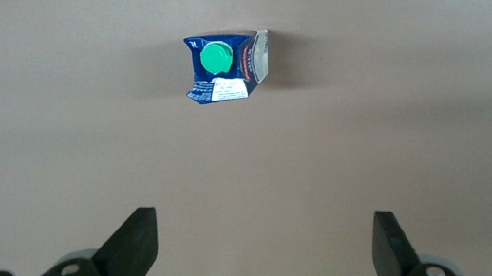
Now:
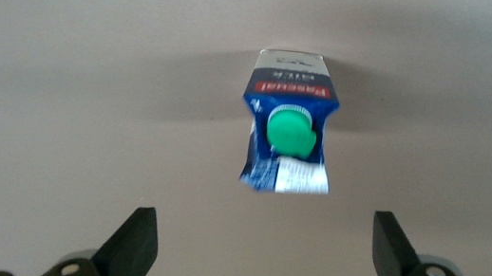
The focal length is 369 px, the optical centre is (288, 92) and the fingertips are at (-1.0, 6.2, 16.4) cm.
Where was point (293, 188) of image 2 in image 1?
[223, 97]
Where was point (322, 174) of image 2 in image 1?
[241, 85]
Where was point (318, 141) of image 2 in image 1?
[235, 62]
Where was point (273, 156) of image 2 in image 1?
[209, 79]
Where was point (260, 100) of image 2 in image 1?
[195, 41]
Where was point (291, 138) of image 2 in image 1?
[216, 62]
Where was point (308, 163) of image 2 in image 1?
[231, 79]
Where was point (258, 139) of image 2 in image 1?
[195, 66]
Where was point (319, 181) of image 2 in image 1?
[240, 90]
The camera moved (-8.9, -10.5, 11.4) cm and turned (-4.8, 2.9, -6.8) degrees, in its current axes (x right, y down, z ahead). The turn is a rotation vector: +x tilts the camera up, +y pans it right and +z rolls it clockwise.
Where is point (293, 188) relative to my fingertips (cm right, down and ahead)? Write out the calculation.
In image 1: (223, 97)
Lens distortion: small
Without the rotation = (223, 97) rotated by (4.8, -2.9, 6.8) degrees = (205, 57)
Parallax in y = 57 - 188 = -131 px
Pixels from centre = 57 - 92 = -35 px
Depth = (focal length * move down - pixels from centre * move ahead) / parallax = (369 * (-10.5) - (-35) * 11.4) / (-131) = (-3874.5 - (-399)) / (-131) = -3475.5 / (-131) = 26.5 cm
Right of the camera = (x - centre x) * depth / focal length = (293 - 288) * 26.5 / 369 = 0.4 cm
Down from the camera = (y - centre y) * depth / focal length = (188 - 92) * 26.5 / 369 = 6.9 cm
From the fingertips = (right, down, depth) - fingertips = (0.4, 6.9, 26.5) - (-1.0, 6.2, 16.4) = (1.4, 0.7, 10.1) cm
Is that point where the fingertips would close? no
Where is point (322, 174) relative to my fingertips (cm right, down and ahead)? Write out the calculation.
In image 1: (241, 85)
Lens distortion: small
Without the rotation = (241, 85) rotated by (4.8, -2.9, 6.8) degrees = (225, 47)
Parallax in y = 47 - 174 = -127 px
Pixels from centre = 47 - 92 = -45 px
Depth = (focal length * move down - pixels from centre * move ahead) / parallax = (369 * (-10.5) - (-45) * 11.4) / (-127) = (-3874.5 - (-513)) / (-127) = -3361.5 / (-127) = 26.5 cm
Right of the camera = (x - centre x) * depth / focal length = (322 - 288) * 26.5 / 369 = 2.4 cm
Down from the camera = (y - centre y) * depth / focal length = (174 - 92) * 26.5 / 369 = 5.9 cm
From the fingertips = (right, down, depth) - fingertips = (2.4, 5.9, 26.5) - (-1.0, 6.2, 16.4) = (3.4, -0.3, 10.1) cm
Is that point where the fingertips would close? no
